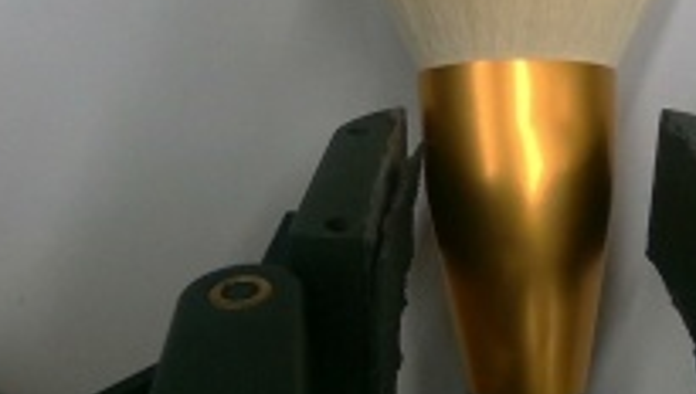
Determine whether the brush at (521, 208) is located at a distance greater than 50mm from the camera. Format: JSON

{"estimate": true}

In this image, is the spot at (137, 66) over 67mm away from the camera? Format: JSON

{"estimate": true}

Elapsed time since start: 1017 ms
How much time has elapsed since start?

1017 ms have elapsed since start.

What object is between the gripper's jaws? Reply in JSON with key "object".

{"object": "brush"}

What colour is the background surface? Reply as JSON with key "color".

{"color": "grey"}

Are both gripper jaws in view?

Yes, both are at least partly visible.

